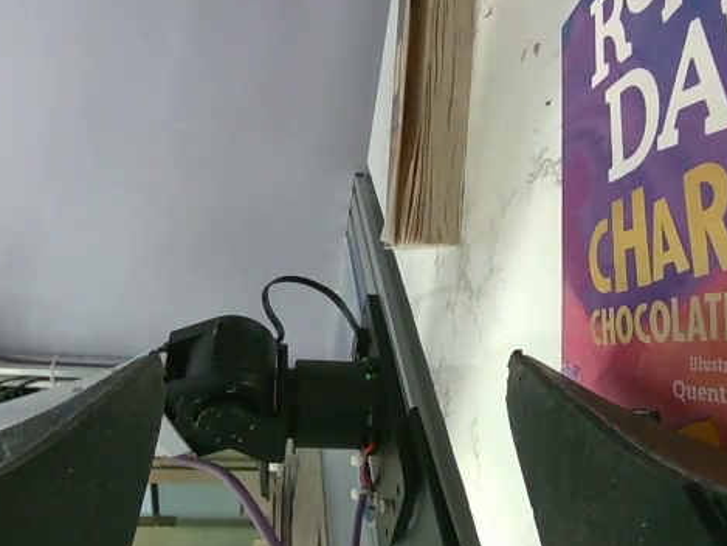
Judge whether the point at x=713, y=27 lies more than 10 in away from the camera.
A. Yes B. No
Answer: B
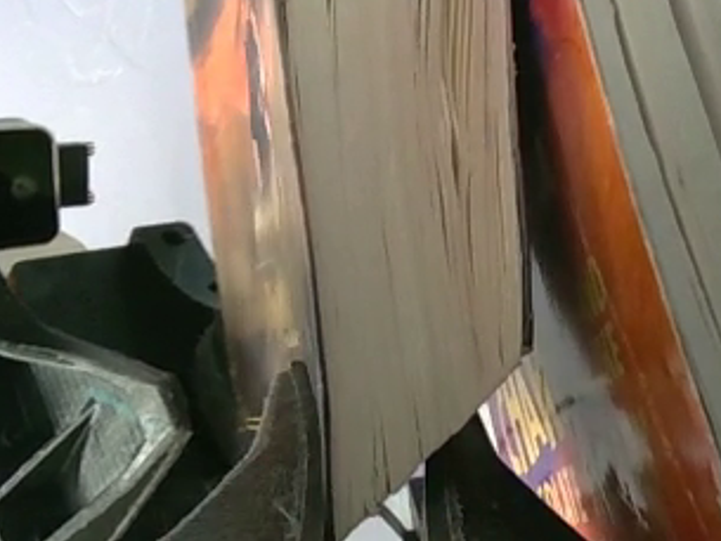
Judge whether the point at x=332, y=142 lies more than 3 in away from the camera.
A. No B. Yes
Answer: B
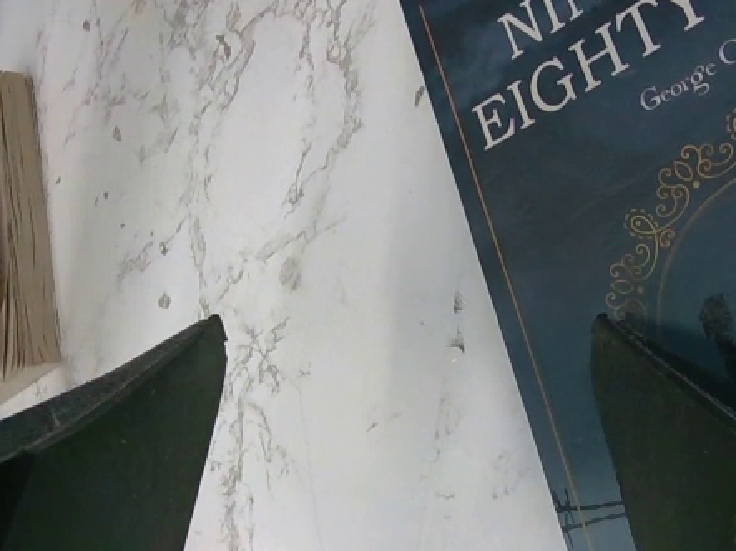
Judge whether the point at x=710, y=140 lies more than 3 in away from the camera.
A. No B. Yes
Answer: B
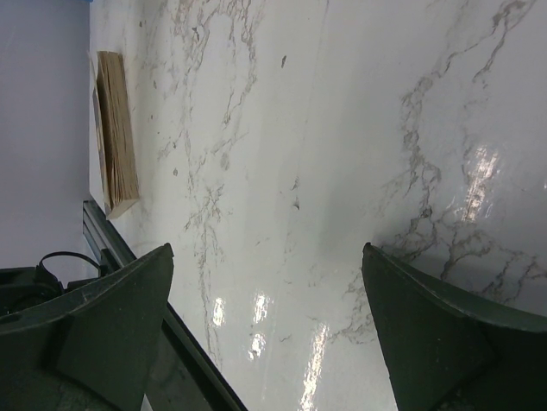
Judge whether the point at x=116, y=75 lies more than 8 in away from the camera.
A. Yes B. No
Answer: A
